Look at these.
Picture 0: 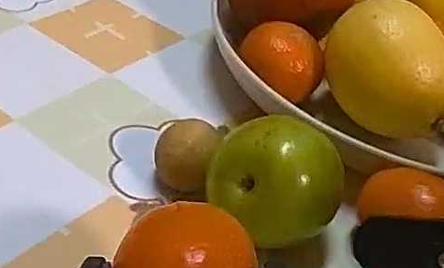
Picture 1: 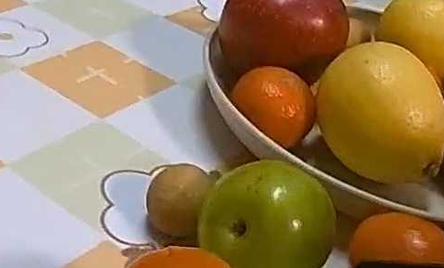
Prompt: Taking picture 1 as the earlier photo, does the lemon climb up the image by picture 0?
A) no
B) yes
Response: B

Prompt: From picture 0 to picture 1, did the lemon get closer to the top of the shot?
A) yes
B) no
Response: B

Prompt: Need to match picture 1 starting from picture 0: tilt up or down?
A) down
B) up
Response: B

